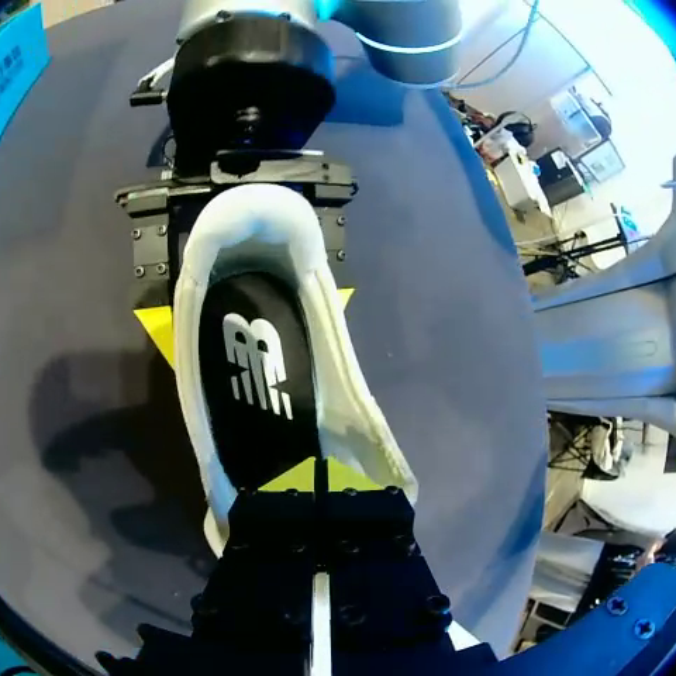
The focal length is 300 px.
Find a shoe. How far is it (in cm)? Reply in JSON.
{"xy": [273, 393], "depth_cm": 15.0}
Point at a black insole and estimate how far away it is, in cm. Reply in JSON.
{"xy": [255, 345], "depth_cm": 14.9}
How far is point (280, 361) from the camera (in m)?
0.152
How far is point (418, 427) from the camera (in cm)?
23.4
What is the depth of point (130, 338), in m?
0.165
